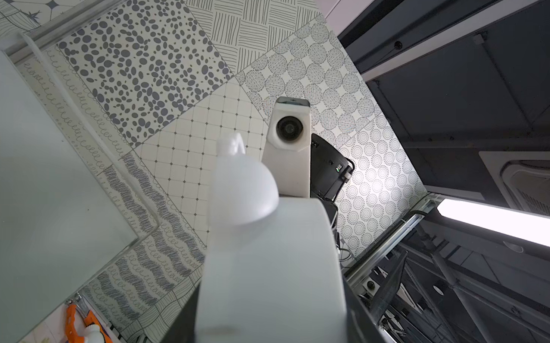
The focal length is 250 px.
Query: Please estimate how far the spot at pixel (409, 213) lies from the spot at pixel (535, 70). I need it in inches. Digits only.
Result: 87.7
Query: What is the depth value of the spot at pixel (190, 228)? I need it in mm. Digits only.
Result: 723
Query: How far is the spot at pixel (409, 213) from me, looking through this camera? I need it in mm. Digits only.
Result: 868
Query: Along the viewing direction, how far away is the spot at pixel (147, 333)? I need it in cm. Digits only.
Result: 72.7
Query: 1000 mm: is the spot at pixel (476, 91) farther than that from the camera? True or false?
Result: True
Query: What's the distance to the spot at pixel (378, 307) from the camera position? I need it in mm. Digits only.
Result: 756
